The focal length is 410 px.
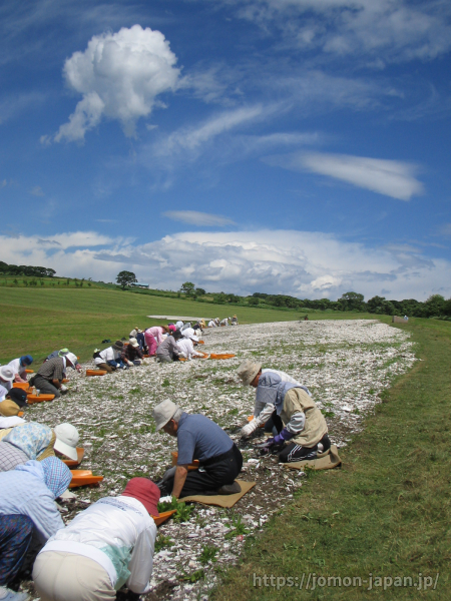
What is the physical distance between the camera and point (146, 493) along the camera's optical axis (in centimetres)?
567

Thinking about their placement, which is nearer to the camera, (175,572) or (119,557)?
(119,557)

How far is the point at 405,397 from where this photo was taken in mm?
14469

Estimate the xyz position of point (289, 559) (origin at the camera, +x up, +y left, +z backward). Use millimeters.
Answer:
(-3468, -852, -5504)

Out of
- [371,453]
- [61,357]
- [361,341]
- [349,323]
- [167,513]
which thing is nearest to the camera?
[167,513]

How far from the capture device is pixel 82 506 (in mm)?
7465

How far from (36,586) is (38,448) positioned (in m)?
3.24

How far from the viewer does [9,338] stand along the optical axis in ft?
139

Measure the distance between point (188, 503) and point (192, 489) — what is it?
9.4 inches

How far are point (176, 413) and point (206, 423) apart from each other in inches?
24.0

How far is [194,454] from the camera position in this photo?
24.4 feet

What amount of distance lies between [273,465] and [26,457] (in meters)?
4.89

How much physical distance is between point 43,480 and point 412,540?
17.2ft

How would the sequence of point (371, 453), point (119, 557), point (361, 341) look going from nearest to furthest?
1. point (119, 557)
2. point (371, 453)
3. point (361, 341)

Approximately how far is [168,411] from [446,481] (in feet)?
17.0

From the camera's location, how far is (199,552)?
19.3ft

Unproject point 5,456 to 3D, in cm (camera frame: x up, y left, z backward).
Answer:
(-239, 337, -631)

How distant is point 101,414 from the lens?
46.1 feet

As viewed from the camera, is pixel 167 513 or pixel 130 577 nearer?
pixel 130 577

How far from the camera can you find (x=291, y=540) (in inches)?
235

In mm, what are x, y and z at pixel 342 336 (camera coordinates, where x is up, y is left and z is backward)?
(-3315, -10878, -38312)

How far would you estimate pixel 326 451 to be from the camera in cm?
893

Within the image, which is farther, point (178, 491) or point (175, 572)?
point (178, 491)
